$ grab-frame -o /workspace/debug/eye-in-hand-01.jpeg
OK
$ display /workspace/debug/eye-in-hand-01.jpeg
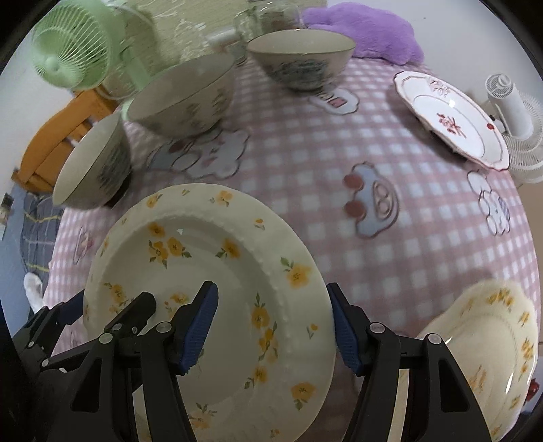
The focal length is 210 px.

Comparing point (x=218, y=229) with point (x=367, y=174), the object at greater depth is point (x=367, y=174).
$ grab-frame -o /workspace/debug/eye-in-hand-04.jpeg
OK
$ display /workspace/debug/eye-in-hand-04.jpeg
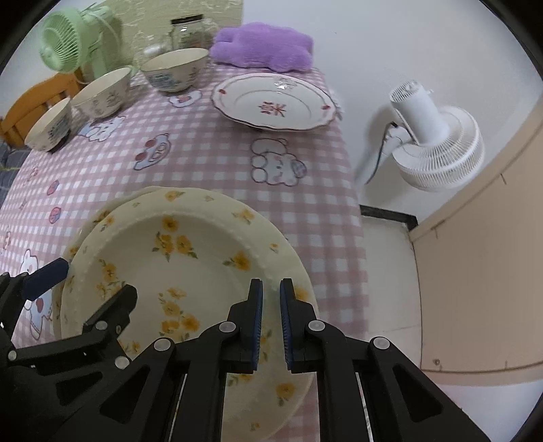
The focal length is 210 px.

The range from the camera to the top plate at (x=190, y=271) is 13.3 cm.
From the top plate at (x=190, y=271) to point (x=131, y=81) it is 51.2 cm.
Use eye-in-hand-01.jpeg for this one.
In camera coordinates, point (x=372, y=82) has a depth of 20.7 cm.
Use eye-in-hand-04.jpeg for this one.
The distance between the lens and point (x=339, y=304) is 17.0 cm.
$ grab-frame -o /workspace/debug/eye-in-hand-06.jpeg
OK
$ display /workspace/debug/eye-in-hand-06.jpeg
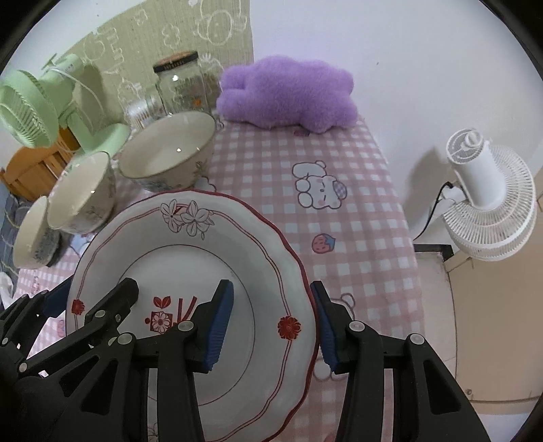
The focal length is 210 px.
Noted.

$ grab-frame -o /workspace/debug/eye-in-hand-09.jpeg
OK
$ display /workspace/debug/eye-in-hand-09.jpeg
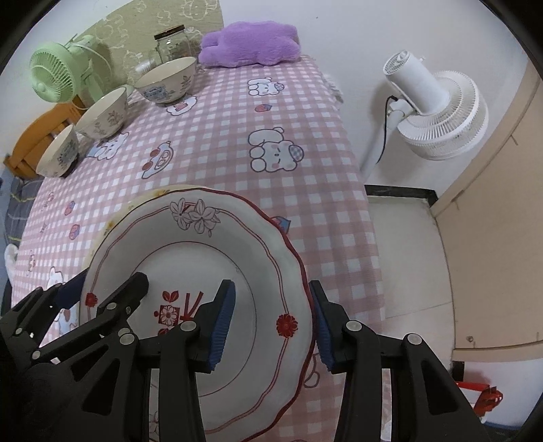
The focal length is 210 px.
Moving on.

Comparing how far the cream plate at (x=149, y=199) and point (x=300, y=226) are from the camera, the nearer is the cream plate at (x=149, y=199).
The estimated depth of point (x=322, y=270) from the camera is 17.3 cm.
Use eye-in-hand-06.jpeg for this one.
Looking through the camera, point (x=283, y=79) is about 24.2 cm away.
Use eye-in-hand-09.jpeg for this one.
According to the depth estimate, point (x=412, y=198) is 100.7 cm from the camera.
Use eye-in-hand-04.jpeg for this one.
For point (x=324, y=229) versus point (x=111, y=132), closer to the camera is point (x=324, y=229).
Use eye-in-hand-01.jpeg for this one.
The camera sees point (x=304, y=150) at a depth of 17.6 cm.
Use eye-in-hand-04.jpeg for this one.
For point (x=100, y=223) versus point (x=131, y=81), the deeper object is point (x=131, y=81).
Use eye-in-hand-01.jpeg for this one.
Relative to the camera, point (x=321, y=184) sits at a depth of 16.1 cm.
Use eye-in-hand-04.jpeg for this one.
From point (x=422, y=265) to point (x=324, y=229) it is 112.5 cm.
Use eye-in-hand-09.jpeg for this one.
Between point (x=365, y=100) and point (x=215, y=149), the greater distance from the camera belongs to point (x=365, y=100).
